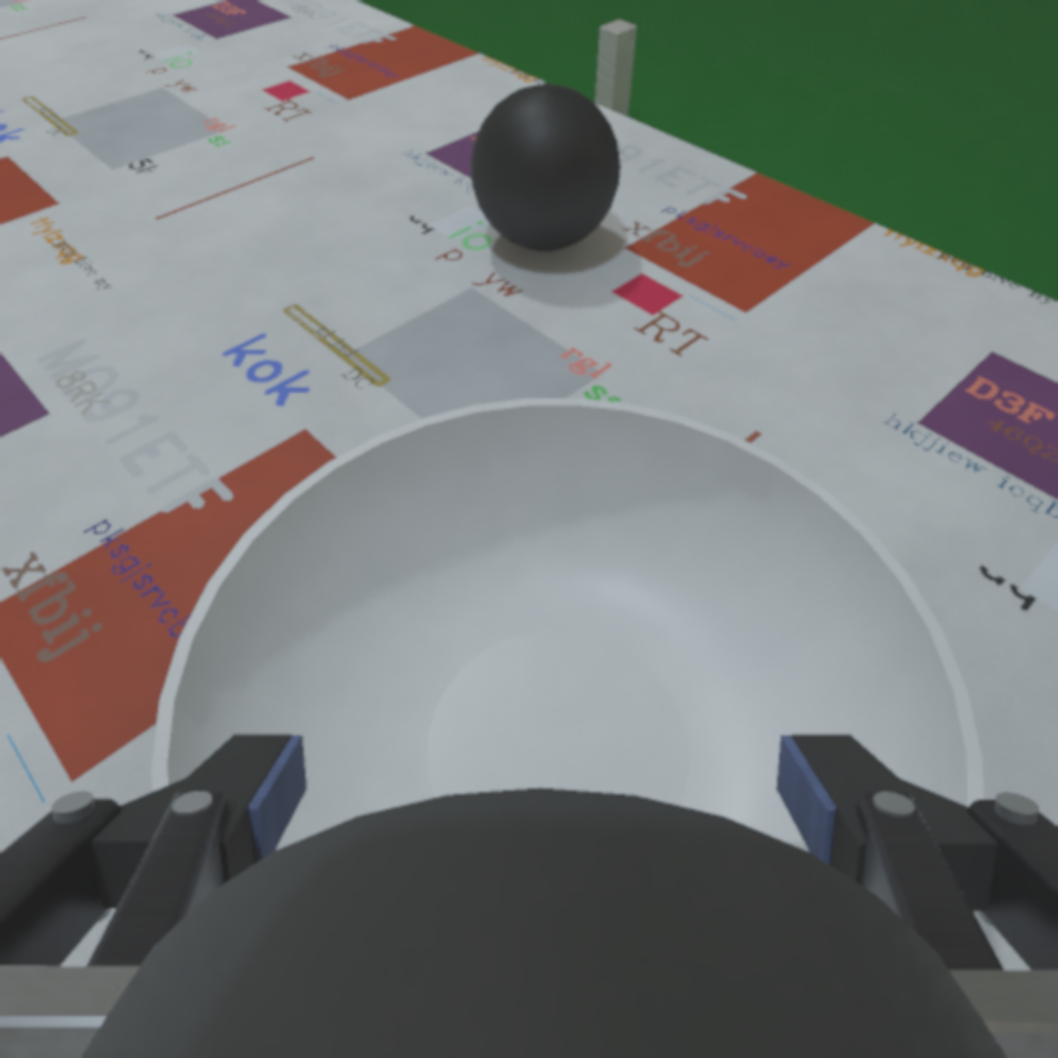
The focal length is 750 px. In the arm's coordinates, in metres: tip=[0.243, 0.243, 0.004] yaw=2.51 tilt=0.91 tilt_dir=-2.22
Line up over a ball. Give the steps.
Ball: at (545, 167)
Going straight down, the gripper lands at: (536, 883)
Offset right in the picture ≈ 0.004 m
Offset up in the picture ≈ 0.257 m
Picture right, in the arm's axes = (cos(yaw), sin(yaw)) = (cos(2.51), sin(2.51)) = (-0.807, 0.590)
Picture up, in the arm's axes = (-sin(yaw), cos(yaw)) = (-0.590, -0.807)
Move = offset right × picture right + offset up × picture up = 0.004 × (-0.807, 0.590) + 0.257 × (-0.590, -0.807) = (-0.155, -0.205) m
New position = tip + move = (0.243, 0.243) + (-0.155, -0.205) = (0.088, 0.038) m
Length of the move = √((-0.155)² + (-0.205)²) = 0.257 m
Already lined up (within 0.02 m)? 0.257 ≥ 0.02, so no
